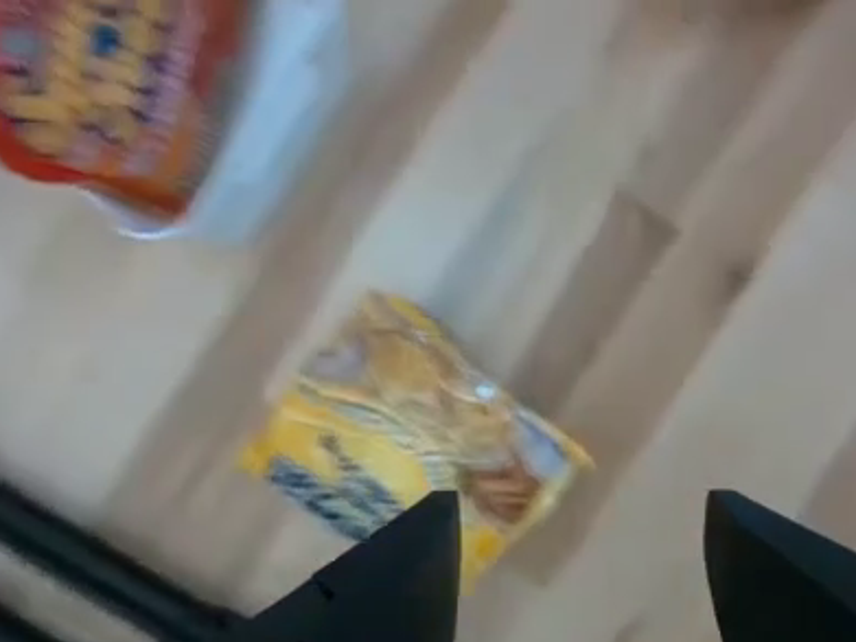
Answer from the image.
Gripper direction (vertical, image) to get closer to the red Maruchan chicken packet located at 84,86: up.
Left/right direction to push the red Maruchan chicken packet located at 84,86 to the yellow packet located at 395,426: right.
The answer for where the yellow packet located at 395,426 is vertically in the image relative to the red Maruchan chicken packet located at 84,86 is down.
